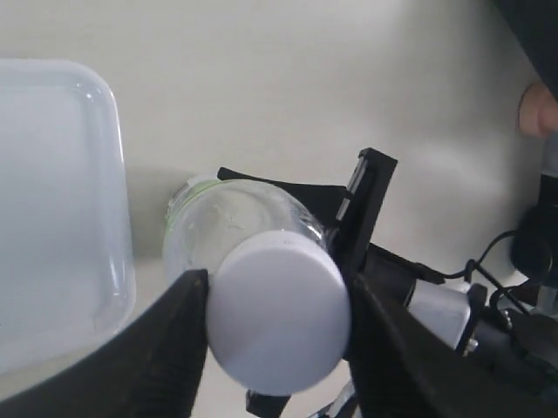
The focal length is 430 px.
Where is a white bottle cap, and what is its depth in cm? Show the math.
Pixel: (280, 309)
Endpoints: (278, 231), (278, 394)
Span in pixels = 394 - 231 = 163 px
Actual span ≈ 3.8 cm
Depth = focal length · actual span / span in pixels = 430 · 3.8 / 163 = 10.0 cm
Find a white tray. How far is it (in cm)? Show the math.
Pixel: (68, 285)
Endpoints: (67, 62), (67, 351)
Span in pixels = 351 - 62 = 289 px
Actual span ≈ 19.4 cm
Depth = focal length · actual span / span in pixels = 430 · 19.4 / 289 = 28.9 cm
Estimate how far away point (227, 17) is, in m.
0.32
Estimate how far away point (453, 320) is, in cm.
17.5
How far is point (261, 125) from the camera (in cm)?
35.4
